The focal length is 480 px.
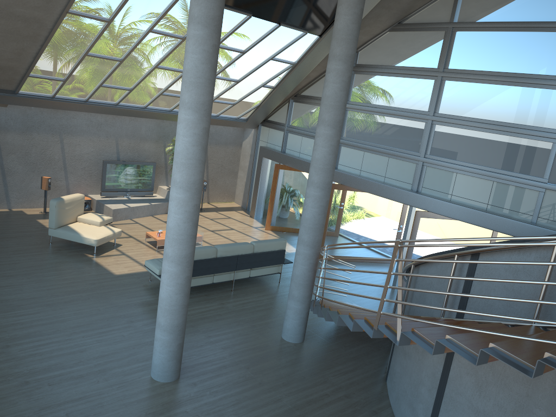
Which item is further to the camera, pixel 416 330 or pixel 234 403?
pixel 234 403

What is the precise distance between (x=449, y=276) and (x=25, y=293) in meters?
7.18

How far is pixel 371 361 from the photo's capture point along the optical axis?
296 inches

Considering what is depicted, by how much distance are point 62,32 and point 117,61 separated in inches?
54.9

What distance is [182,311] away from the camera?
605 cm

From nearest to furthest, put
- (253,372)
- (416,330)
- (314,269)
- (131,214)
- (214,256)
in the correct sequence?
1. (416,330)
2. (253,372)
3. (314,269)
4. (214,256)
5. (131,214)

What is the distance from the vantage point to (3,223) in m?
11.2

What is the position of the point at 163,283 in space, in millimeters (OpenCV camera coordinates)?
(-1412, 929, 5949)

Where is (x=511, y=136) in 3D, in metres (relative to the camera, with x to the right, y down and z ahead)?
(4.34, -1.35, 8.95)

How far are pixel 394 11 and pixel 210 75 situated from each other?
6.34 meters

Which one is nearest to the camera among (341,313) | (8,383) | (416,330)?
(416,330)

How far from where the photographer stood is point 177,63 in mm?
10676

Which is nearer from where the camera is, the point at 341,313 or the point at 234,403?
the point at 341,313

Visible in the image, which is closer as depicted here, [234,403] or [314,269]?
[234,403]

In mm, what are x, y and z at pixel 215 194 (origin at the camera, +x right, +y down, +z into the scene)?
(-2142, -491, 16448)

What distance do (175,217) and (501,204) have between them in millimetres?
6455

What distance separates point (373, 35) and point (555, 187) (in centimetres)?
520

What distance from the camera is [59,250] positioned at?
10.1 metres

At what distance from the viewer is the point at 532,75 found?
8.65 meters

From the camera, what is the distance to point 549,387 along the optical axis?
4007mm

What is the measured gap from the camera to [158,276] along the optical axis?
8.47 meters

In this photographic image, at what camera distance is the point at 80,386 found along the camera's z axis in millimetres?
5852

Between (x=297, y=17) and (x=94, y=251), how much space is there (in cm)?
647
